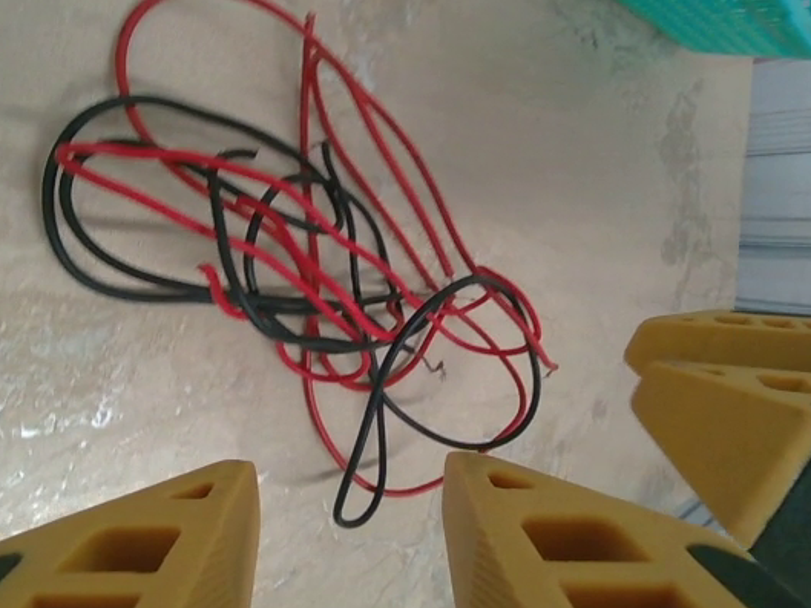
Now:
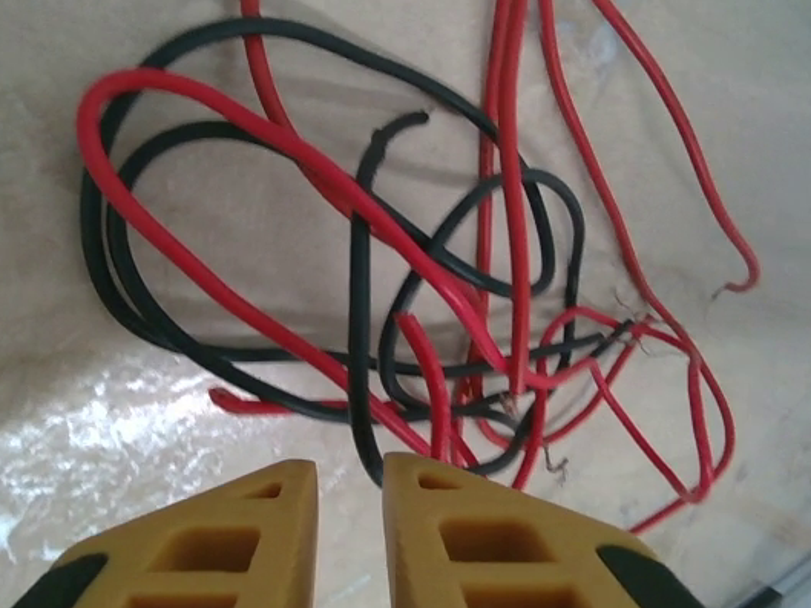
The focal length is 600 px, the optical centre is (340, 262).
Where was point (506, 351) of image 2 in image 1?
[340, 295]
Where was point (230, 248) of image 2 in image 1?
[121, 224]
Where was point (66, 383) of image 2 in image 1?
[26, 312]
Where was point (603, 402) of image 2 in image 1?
[438, 340]
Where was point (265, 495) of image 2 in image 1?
on the gripper
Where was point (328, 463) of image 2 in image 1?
[216, 377]
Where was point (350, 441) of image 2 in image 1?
[230, 361]
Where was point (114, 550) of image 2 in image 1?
on the gripper
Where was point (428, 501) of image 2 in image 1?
on the gripper
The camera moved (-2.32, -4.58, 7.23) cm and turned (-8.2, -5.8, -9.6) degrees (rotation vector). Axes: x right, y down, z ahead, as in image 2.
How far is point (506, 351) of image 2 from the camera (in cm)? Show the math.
In image 1: (340, 295)
Lens distortion: small
Corrected for the turn = (340, 295) rotated by (8.2, 5.8, 9.6) degrees = (403, 214)
Disparity in y = 214 - 351 = -137 px
Pixels from centre = 214 - 262 = -48 px
Depth = (focal length × move down - pixels from centre × move ahead) / disparity = (600 × (-4.58) - (-48) × 7.23) / (-137) = (-2748 - (-347.04)) / (-137) = -2400.96 / (-137) = 17.5 cm
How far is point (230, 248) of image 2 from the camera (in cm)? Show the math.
In image 1: (121, 224)
Lens distortion: small
Corrected for the turn = (121, 224) rotated by (8.2, 5.8, 9.6) degrees = (200, 108)
Disparity in y = 108 - 248 = -140 px
Pixels from centre = 108 - 262 = -154 px
Depth = (focal length × move down - pixels from centre × move ahead) / disparity = (600 × (-4.58) - (-154) × 7.23) / (-140) = (-2748 - (-1113.42)) / (-140) = -1634.58 / (-140) = 11.7 cm
